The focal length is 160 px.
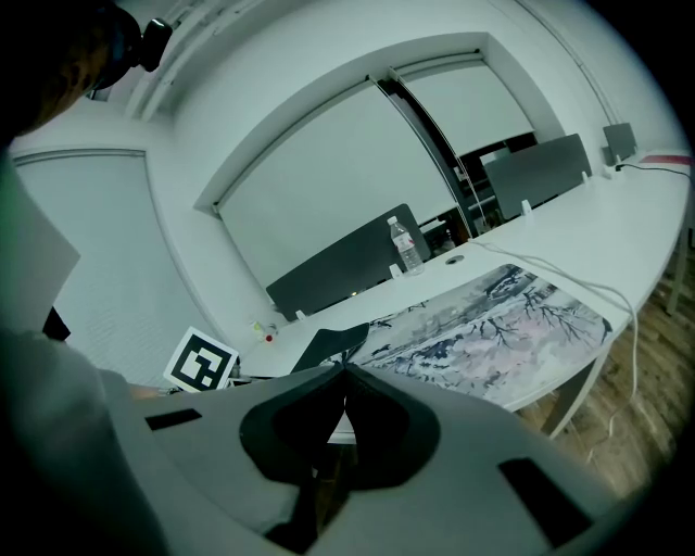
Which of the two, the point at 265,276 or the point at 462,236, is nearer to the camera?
the point at 462,236

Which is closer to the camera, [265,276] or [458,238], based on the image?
[458,238]

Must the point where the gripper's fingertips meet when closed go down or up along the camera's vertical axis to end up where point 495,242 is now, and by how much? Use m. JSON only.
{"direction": "up", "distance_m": 0.184}

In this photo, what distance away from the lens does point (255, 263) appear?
1007 mm

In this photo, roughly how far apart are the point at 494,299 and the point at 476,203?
759 millimetres

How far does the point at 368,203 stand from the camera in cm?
76.5

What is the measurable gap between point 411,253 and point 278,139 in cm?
96.7

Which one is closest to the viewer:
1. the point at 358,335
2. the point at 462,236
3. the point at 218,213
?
the point at 358,335

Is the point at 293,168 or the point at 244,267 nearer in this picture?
the point at 293,168

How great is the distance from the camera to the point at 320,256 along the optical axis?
27.86 inches

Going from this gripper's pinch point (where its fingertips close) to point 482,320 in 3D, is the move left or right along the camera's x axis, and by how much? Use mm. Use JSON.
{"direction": "right", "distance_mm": 246}

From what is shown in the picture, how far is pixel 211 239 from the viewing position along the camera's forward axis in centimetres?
88.2

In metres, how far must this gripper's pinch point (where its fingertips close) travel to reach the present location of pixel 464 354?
0.220

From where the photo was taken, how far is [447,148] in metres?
0.647

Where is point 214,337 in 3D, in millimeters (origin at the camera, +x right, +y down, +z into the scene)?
(-703, 295, 715)

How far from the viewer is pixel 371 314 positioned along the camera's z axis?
1.638 ft

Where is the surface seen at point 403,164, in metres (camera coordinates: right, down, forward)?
(0.276, -0.569, 0.674)

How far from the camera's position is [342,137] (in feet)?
2.230

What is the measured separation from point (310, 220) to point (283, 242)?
0.687ft

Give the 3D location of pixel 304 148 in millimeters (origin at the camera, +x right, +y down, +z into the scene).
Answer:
(-224, -720, 728)

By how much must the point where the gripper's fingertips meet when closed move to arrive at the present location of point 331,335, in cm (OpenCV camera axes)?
(-3.9, 11.5, 39.8)

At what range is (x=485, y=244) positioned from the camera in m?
0.462

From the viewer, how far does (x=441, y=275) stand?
47.4cm

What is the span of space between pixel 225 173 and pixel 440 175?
3.973 ft

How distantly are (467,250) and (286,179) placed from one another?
3.093 feet

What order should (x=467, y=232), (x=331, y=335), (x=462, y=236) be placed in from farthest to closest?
1. (x=462, y=236)
2. (x=467, y=232)
3. (x=331, y=335)

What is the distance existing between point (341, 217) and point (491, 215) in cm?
83.0
